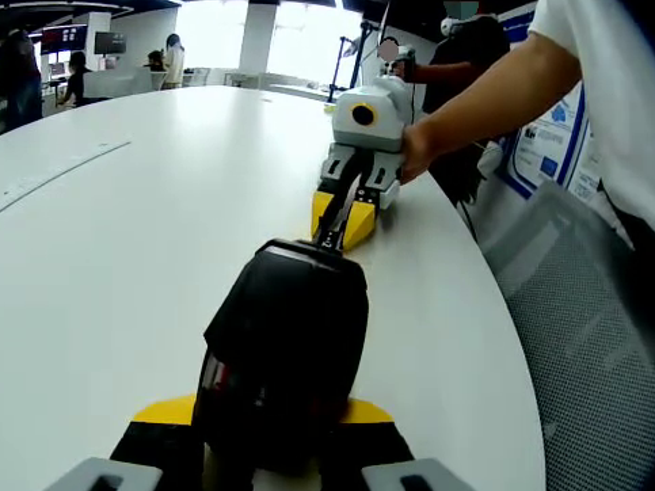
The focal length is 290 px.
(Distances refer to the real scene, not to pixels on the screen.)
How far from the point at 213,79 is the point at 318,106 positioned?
15.319 ft

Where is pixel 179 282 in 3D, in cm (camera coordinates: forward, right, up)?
(17.2, -9.9, -2.4)

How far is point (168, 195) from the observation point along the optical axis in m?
0.261

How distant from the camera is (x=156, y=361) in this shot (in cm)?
12.1

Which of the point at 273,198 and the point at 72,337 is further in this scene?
the point at 273,198

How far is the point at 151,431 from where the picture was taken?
6.4cm

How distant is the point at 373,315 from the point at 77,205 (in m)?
0.298

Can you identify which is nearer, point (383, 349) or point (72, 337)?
point (72, 337)

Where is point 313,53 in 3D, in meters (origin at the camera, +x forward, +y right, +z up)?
(4.740, -0.081, 3.796)

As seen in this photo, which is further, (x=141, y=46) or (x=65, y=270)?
(x=141, y=46)

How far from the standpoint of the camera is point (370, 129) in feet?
0.928

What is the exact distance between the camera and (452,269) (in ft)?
0.972

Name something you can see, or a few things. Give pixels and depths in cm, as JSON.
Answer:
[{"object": "case", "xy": [284, 346], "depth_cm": 6.9}]

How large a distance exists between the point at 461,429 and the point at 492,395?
1.89 inches

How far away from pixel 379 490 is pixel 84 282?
0.204 m

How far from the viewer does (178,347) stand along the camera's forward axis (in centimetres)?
13.3

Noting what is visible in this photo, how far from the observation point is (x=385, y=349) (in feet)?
0.585

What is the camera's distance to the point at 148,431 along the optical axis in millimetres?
63
